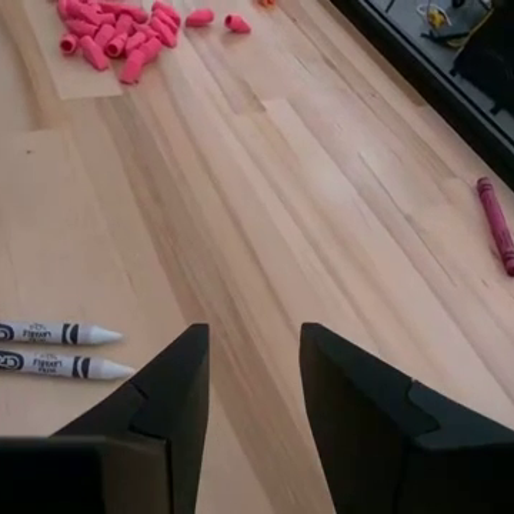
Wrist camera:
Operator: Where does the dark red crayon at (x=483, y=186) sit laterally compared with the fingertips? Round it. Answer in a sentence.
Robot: In the left-right direction, the dark red crayon at (x=483, y=186) is displaced from the claw by 0.18 m right.
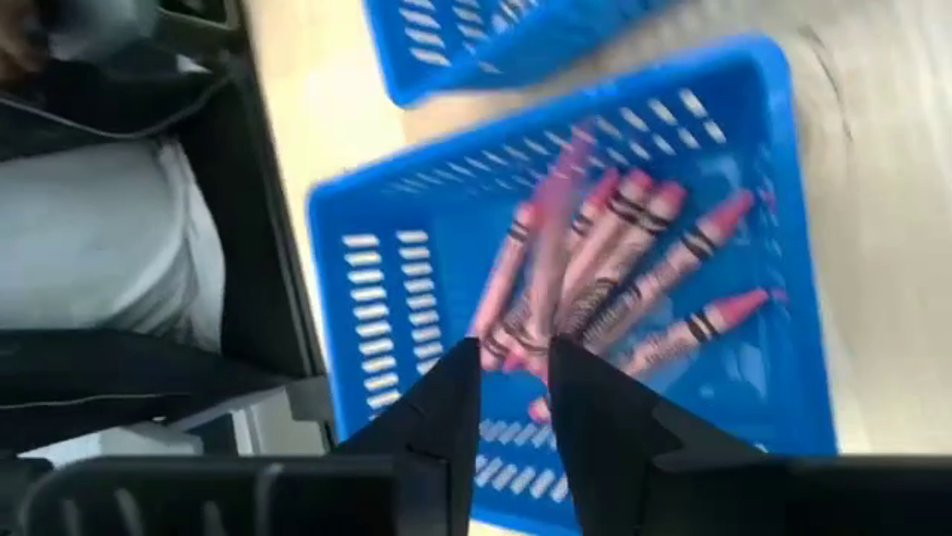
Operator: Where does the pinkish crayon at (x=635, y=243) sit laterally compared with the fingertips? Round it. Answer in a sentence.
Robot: In the left-right direction, the pinkish crayon at (x=635, y=243) is displaced from the claw by 0.04 m right.
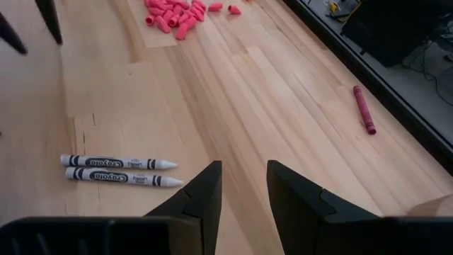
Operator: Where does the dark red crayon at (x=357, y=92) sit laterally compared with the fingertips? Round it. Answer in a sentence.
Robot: In the left-right direction, the dark red crayon at (x=357, y=92) is displaced from the claw by 0.18 m right.
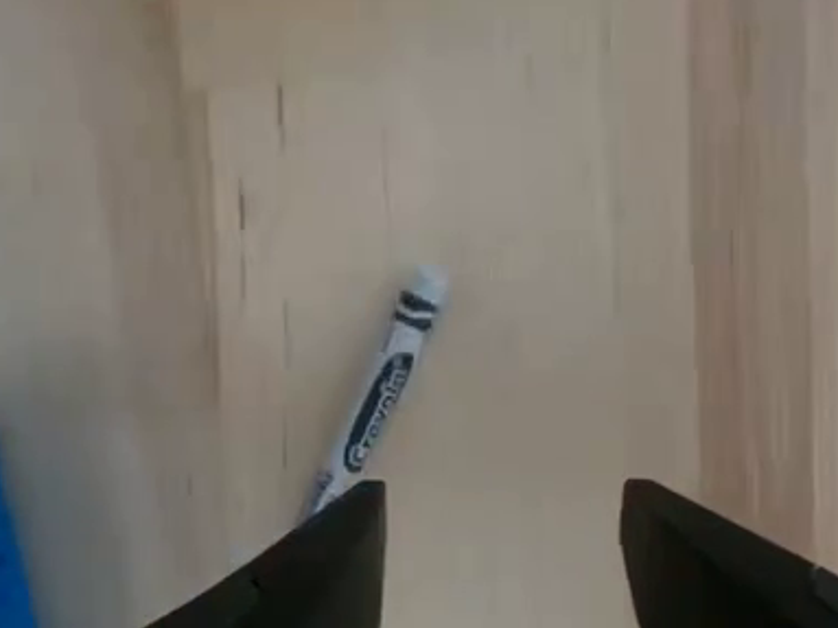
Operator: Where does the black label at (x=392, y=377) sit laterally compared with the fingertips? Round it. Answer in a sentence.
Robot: In the left-right direction, the black label at (x=392, y=377) is displaced from the claw by 0.02 m left.
